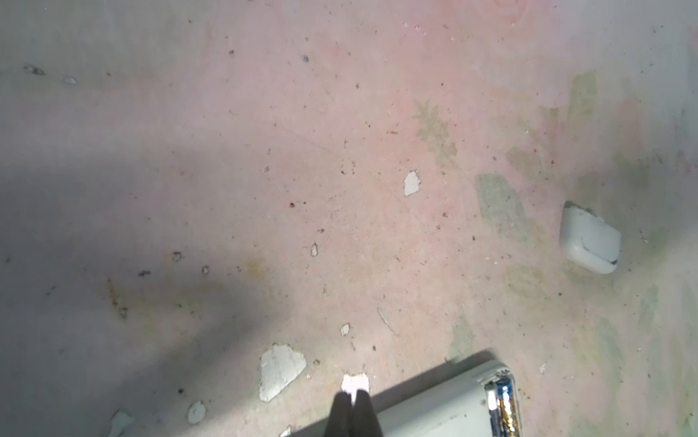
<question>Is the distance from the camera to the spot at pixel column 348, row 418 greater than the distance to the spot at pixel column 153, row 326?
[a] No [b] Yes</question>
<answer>a</answer>
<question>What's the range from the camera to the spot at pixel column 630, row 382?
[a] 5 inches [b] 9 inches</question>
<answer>b</answer>
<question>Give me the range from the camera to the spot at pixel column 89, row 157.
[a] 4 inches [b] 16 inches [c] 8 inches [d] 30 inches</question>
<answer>a</answer>
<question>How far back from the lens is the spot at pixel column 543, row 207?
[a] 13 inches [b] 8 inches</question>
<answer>b</answer>
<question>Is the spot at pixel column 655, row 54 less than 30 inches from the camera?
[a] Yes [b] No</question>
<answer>a</answer>
